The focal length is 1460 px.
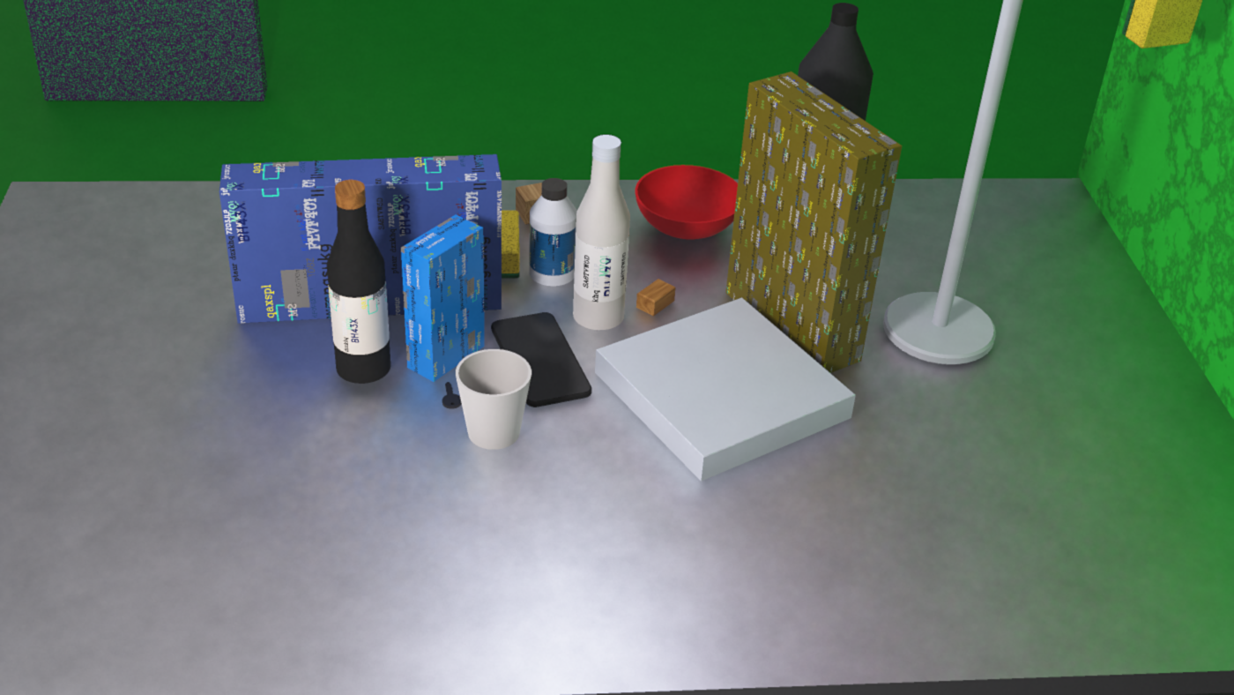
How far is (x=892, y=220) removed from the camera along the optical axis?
6.244ft

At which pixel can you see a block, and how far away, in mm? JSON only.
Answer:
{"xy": [656, 297], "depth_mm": 1703}

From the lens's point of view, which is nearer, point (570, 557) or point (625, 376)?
point (570, 557)

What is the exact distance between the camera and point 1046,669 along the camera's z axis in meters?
1.31

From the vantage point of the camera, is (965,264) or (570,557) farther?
(965,264)

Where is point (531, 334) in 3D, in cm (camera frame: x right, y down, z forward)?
(-9.7, -1.5, 166.0)

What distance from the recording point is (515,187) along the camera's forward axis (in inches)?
75.82

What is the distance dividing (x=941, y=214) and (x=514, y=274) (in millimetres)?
582

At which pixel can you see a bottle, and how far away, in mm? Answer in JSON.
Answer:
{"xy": [602, 242], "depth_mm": 1613}

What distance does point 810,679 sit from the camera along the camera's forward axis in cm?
129.4

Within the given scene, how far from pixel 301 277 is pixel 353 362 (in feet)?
0.45

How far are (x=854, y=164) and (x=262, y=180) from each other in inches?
24.90

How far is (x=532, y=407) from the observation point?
1570mm

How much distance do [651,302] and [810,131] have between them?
0.978 feet

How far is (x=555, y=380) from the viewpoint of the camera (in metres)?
1.60

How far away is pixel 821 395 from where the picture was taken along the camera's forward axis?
1.56 meters

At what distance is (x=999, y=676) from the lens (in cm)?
130.7

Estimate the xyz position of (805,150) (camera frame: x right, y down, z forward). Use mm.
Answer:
(198, -207, 1535)

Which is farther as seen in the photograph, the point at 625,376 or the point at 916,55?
the point at 916,55
